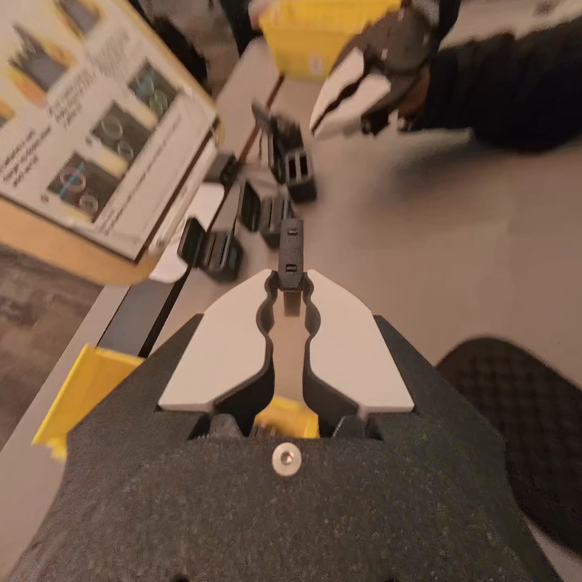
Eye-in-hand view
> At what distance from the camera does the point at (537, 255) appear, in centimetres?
~31.3 cm
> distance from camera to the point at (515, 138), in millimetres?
~366 mm
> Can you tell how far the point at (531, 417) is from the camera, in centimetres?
~23.8 cm
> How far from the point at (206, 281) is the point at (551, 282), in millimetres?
~483 mm
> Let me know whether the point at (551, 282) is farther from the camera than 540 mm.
no
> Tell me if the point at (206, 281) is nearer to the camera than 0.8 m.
yes
